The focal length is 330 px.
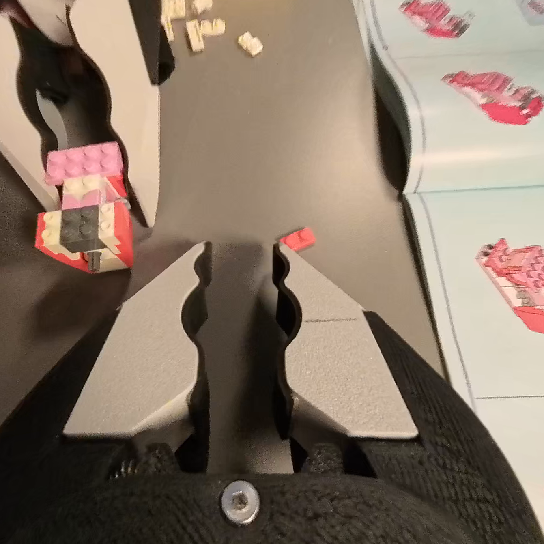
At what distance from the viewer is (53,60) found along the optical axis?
0.158 meters

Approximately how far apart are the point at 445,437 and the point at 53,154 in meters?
0.173

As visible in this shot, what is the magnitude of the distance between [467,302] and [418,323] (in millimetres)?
24

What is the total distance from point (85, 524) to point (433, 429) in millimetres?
63

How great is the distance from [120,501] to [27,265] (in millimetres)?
156

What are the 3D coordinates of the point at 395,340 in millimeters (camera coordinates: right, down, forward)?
(31, 18, 88)

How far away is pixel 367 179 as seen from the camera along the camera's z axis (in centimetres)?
18.4

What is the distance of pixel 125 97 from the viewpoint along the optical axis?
13.8 centimetres

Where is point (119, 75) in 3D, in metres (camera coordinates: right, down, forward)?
(-0.066, -0.084, 0.135)

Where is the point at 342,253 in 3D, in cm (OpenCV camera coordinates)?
(3.4, -0.9, 16.7)

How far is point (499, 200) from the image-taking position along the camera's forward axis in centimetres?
17.7

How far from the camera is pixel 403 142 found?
0.637ft

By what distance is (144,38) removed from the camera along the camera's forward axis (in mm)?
134

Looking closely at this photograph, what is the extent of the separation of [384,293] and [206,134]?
0.440 ft

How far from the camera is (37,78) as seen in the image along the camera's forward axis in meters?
0.141

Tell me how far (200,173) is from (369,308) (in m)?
0.115

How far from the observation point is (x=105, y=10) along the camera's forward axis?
12.8 centimetres

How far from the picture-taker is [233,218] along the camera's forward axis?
17.2 cm
